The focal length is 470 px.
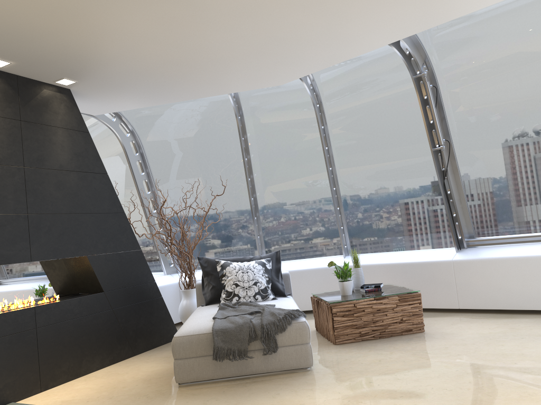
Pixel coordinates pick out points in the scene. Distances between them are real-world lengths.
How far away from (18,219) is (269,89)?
3.55m

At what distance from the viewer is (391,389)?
3.25 metres

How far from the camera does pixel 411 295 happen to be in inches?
188

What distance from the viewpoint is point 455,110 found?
5.52 meters

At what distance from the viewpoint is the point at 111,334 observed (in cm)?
493

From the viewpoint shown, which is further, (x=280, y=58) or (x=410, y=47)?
(x=410, y=47)

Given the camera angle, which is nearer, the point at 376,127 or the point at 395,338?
the point at 395,338

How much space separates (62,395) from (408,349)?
304cm

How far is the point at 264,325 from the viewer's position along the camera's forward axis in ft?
12.7

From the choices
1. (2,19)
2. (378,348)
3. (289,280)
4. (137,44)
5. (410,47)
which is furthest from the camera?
(289,280)

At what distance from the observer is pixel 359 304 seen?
4698mm

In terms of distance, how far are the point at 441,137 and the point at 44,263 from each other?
4.54m

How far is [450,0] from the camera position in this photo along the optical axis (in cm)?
384

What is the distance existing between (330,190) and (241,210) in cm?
137

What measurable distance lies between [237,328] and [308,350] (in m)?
0.61

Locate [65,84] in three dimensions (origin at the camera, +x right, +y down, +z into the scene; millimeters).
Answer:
(-2070, -1194, 4737)

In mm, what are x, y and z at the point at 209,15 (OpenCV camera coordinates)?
(-472, -1452, 3623)

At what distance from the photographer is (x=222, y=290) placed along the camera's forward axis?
5163mm

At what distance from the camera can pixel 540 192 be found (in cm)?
524

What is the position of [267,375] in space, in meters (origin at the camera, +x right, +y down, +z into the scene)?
(-0.03, 1.43, 3.87)

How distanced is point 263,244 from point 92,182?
2938 mm

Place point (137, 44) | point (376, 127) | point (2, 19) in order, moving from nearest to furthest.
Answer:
point (2, 19) < point (137, 44) < point (376, 127)
